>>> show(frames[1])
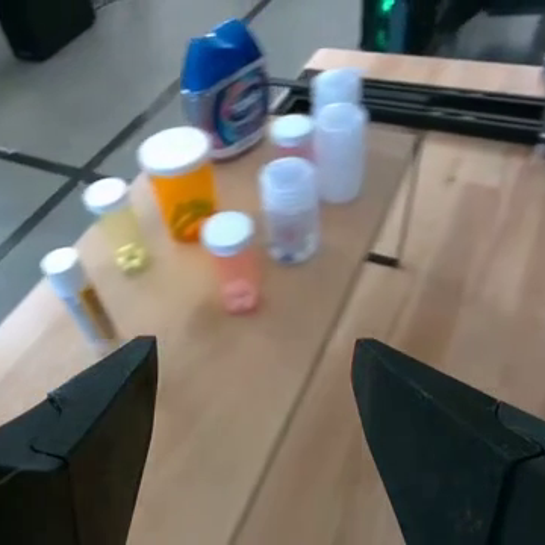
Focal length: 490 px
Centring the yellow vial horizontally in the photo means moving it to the right.
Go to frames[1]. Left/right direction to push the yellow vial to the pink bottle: right.
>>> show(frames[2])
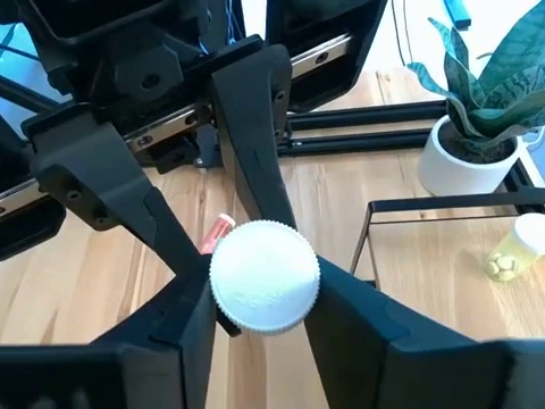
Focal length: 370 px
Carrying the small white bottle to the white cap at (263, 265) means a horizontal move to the left in the frame.
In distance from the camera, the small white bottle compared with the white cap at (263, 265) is farther.
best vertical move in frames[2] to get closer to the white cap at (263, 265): up
